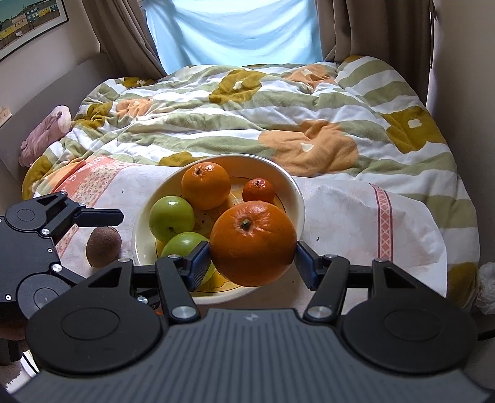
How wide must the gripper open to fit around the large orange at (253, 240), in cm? 4.8 cm, roughly.
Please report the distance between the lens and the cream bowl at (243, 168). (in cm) Looks like 30.3 cm.
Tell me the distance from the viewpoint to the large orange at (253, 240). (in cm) The camera is 11.7 cm from the large orange at (253, 240).
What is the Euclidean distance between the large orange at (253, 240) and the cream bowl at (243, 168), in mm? I'd say 194 mm.
